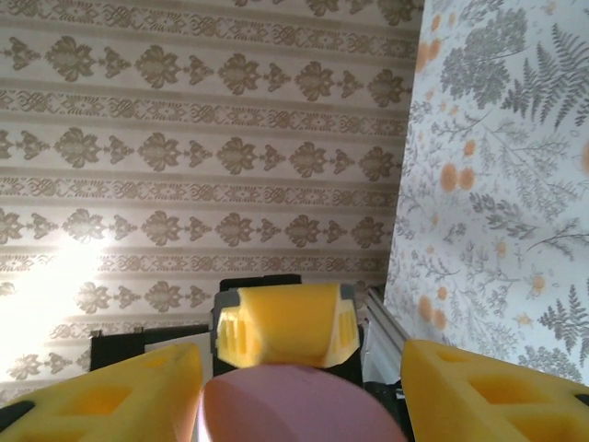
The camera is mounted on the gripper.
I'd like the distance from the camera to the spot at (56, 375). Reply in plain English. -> Around 71.5 centimetres.
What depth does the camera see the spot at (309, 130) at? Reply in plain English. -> The spot at (309, 130) sits about 67.0 centimetres away.
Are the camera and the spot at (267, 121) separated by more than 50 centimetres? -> yes
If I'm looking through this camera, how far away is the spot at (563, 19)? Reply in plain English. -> 32.8 centimetres from the camera.
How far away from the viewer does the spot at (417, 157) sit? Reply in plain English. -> 58.6 centimetres or so.
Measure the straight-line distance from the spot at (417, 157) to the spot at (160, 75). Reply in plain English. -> 45.1 centimetres
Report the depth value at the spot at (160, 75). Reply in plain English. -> Its depth is about 60.3 centimetres.
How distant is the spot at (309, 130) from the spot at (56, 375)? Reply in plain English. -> Approximately 69.9 centimetres.
